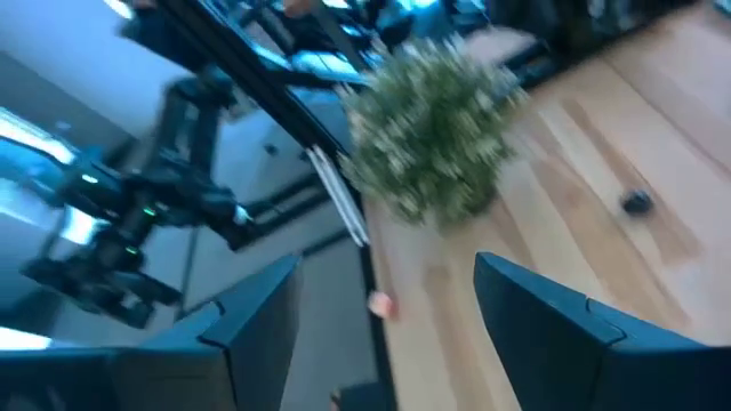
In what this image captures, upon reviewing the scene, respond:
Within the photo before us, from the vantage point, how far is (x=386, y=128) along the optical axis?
32.7 centimetres

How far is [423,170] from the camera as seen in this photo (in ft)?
1.093

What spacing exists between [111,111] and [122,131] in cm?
26.4

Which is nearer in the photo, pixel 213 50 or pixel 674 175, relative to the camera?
pixel 674 175

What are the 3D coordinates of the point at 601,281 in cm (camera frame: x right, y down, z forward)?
(22.7, 7.3, 35.3)

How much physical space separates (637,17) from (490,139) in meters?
0.325

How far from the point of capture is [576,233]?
0.388 m

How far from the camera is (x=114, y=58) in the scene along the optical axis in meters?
3.607

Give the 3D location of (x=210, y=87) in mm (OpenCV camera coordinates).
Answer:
(-290, -223, 696)

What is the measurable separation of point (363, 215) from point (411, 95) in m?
0.283

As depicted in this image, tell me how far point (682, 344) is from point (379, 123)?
0.291 meters

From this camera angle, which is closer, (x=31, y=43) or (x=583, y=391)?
(x=583, y=391)

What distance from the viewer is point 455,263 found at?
1.470ft

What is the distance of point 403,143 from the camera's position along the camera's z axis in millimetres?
322

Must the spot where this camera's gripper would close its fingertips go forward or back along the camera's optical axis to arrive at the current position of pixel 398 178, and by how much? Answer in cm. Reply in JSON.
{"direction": "forward", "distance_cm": 23.0}

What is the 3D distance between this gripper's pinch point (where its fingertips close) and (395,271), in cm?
38.7

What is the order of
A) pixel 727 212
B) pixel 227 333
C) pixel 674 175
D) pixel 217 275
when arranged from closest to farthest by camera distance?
pixel 227 333 → pixel 727 212 → pixel 674 175 → pixel 217 275

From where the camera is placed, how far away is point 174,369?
0.042 meters

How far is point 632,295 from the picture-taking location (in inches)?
13.11

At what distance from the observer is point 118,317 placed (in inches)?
19.29

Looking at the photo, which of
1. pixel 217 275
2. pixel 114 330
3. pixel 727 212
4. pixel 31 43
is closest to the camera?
pixel 727 212

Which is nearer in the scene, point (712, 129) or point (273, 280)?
point (273, 280)

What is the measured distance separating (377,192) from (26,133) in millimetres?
4861

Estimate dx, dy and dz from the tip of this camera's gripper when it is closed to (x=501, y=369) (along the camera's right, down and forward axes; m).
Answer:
(0.124, 0.141, 0.251)

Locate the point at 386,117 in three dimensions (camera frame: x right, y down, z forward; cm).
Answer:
(1.9, -7.8, 32.8)

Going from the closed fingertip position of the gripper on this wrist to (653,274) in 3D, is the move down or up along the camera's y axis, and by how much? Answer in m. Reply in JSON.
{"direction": "down", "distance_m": 0.044}

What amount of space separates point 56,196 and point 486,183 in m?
0.552
